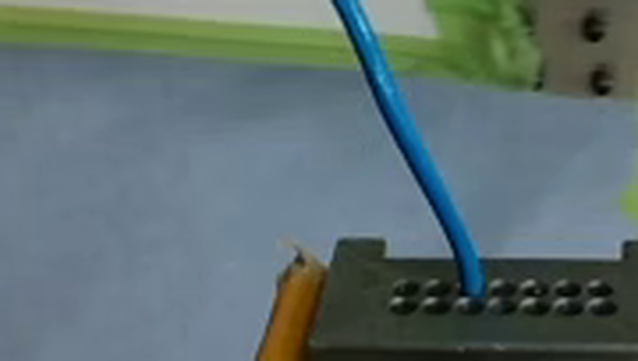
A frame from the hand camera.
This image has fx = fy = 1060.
distance from camera to the dark grey connector @ [487, 316]?
A: 23.9cm
B: 49.3cm
C: 11.6cm

C

distance from camera to the point at [214, 69]?
A: 61.3cm
B: 93.9cm
C: 143.7cm

A

distance from camera to the point at [395, 291]?
A: 12.3cm
B: 8.1cm

A

distance from camera to the point at [632, 132]?
A: 117.1cm
B: 57.5cm

B

distance from camera to the point at [171, 288]?
A: 129.3cm
B: 68.9cm

B

distance from camera to the point at [320, 15]?
A: 16.9cm
B: 10.0cm
C: 48.3cm
D: 28.6cm

C

How far is the dark grey connector @ [487, 316] located from the point at [395, 291]?

1.2cm

Estimate the camera's range to the point at [217, 249].
A: 67.1cm
B: 114.7cm

A

